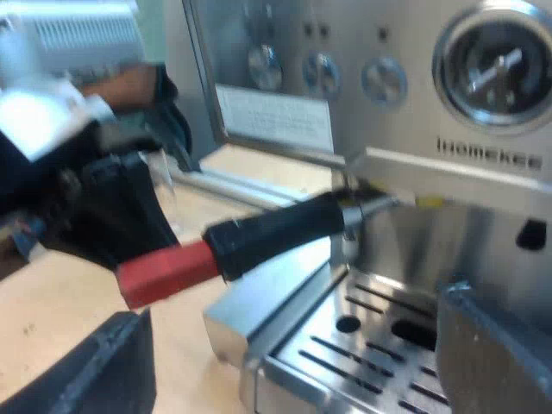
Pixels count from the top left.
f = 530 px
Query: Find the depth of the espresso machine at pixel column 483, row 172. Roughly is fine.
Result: 21 cm.
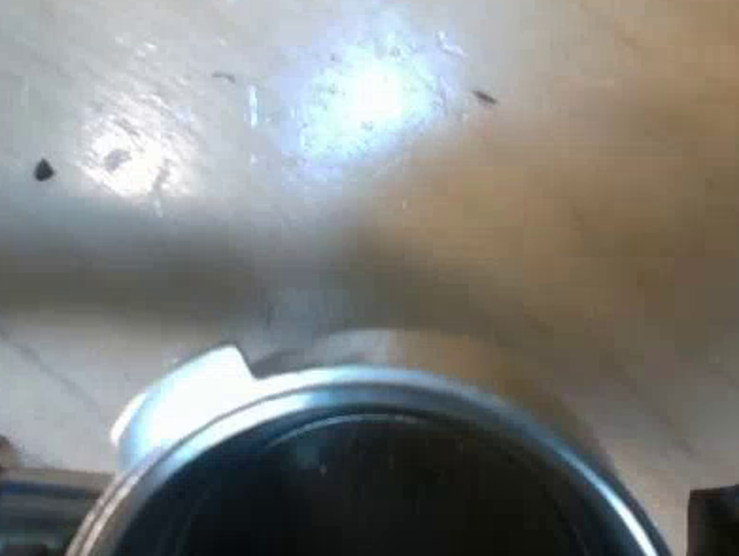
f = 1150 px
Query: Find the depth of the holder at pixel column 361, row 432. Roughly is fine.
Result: 13 cm.
